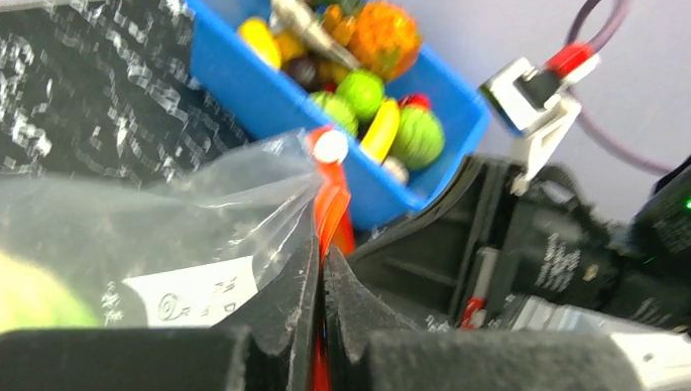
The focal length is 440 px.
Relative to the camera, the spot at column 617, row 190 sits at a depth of sixty-eight centimetres.
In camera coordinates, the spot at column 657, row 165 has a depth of sixty-four centimetres.
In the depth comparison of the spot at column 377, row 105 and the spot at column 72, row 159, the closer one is the spot at column 72, row 159.
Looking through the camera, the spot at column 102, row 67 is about fifty-two centimetres away.
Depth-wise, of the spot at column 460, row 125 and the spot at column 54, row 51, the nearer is the spot at column 54, row 51.
